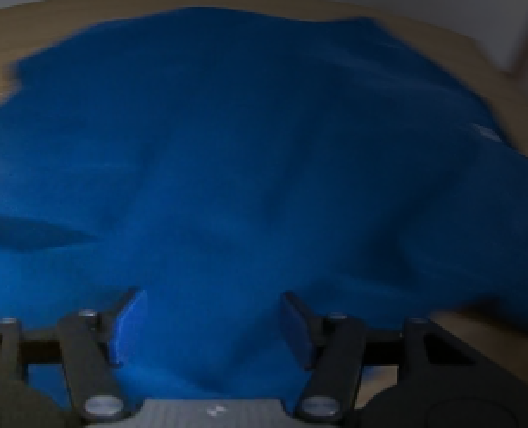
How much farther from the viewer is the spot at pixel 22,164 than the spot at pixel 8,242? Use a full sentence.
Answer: The depth of the spot at pixel 22,164 minus the depth of the spot at pixel 8,242 comes out to 0.047 m.
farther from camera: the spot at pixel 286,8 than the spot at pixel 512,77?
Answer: No
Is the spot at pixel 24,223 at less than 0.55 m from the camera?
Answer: Yes
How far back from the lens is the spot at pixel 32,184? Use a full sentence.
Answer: The range from the camera to the spot at pixel 32,184 is 0.277 m.
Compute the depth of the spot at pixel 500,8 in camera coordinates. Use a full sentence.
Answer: From where the picture was taken, the spot at pixel 500,8 is about 0.811 m away.
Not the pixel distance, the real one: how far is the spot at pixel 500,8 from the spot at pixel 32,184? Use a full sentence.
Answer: distance from the spot at pixel 500,8 to the spot at pixel 32,184 is roughly 1.213 m
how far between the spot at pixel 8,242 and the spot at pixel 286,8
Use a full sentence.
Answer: A string stretched from the spot at pixel 8,242 to the spot at pixel 286,8 would measure 0.636 m.
